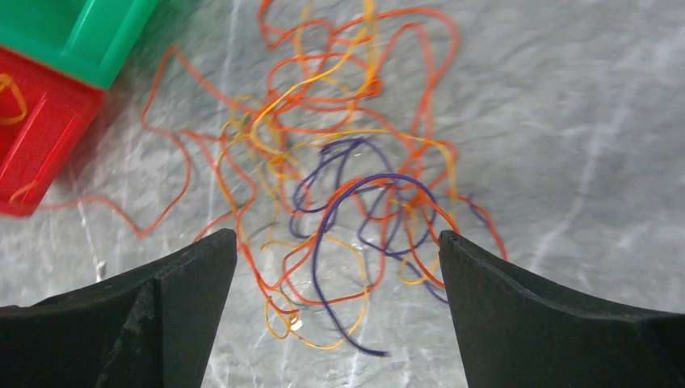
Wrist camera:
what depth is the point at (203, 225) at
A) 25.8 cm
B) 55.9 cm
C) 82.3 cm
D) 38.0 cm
A
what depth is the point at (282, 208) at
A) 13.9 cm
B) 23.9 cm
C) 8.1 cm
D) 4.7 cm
B
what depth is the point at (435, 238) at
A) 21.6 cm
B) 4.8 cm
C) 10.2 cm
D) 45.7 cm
A
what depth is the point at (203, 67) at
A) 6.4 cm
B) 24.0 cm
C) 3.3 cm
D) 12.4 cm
B
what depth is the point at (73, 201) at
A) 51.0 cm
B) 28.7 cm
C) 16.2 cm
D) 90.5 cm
B
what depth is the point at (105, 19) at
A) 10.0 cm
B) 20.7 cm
B
